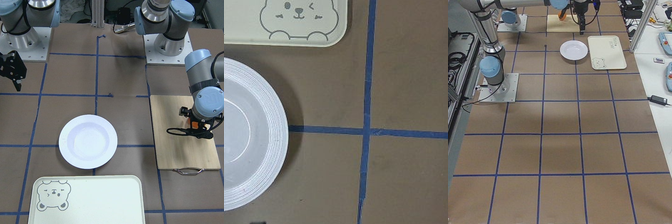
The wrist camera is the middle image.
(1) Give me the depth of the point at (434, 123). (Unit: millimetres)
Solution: About 497 millimetres from the camera.
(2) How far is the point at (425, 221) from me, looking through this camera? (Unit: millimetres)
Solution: The point at (425, 221) sits about 506 millimetres away.
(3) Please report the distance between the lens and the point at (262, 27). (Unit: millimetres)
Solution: Close to 493 millimetres.
